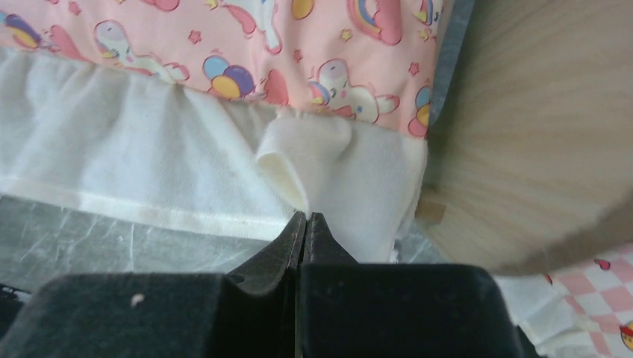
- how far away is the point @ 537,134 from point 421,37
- 0.066 m
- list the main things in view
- black gripper, white cloth, patterned pink fabric, beige object, pink checked fabric, grey surface
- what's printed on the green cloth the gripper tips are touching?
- The cloth at the gripper tips is white, not green, and it looks plain with no print.
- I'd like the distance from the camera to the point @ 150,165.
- 0.181 m
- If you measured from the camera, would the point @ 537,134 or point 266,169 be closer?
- The point @ 537,134
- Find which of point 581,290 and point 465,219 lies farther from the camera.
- Point 581,290
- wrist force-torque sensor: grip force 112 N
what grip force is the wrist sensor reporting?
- The wrist sensor reports a grip force of 112 N.
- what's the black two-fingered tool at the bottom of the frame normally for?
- gripping and picking things up
